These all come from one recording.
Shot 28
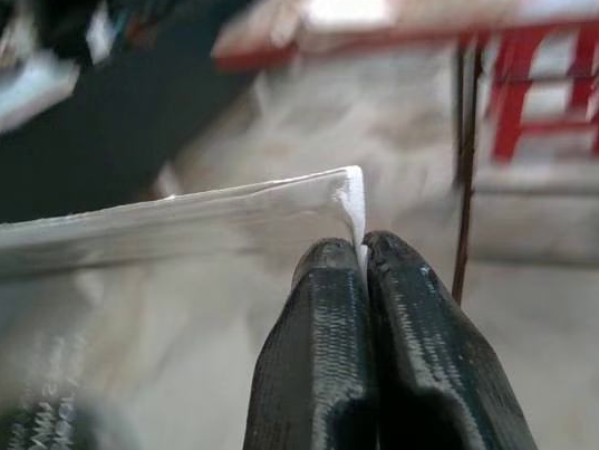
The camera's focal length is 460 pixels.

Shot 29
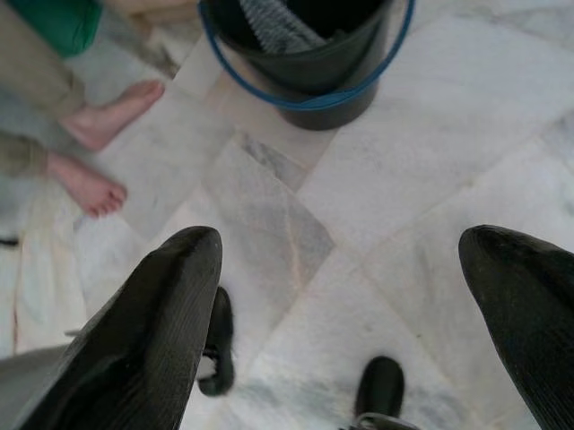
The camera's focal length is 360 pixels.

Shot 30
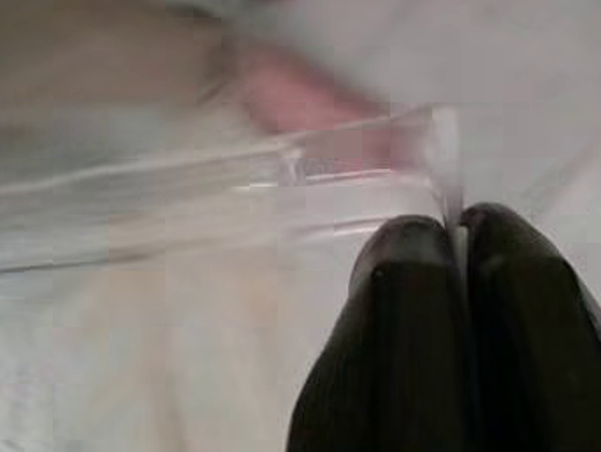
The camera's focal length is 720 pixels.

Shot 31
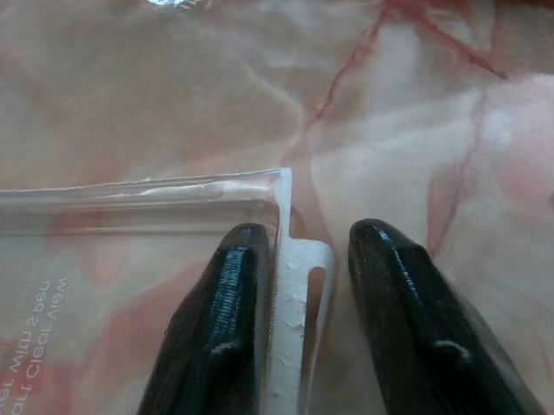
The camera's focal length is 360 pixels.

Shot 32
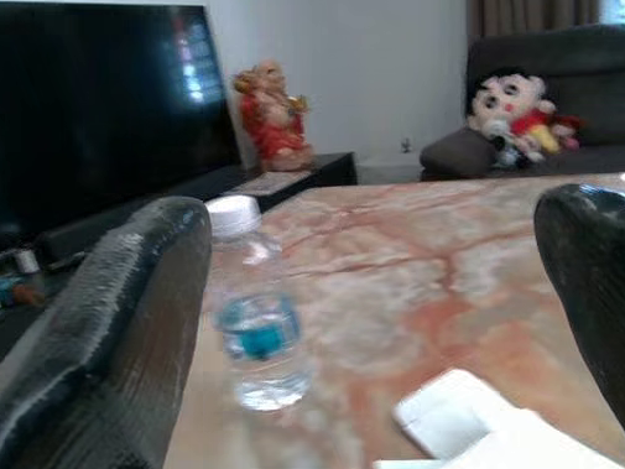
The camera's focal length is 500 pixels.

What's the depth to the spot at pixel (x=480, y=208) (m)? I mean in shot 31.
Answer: 0.104
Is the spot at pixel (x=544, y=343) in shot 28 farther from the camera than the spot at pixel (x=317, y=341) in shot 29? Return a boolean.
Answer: true
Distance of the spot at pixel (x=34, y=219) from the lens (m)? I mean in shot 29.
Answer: 0.872
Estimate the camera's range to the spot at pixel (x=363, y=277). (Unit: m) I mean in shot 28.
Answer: 0.077
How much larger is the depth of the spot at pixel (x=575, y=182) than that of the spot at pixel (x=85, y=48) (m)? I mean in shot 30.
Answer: 0.144
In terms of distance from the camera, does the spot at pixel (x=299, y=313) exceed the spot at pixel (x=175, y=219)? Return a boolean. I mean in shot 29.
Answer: false
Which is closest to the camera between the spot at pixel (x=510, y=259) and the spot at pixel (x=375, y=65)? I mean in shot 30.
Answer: spot at pixel (x=510, y=259)
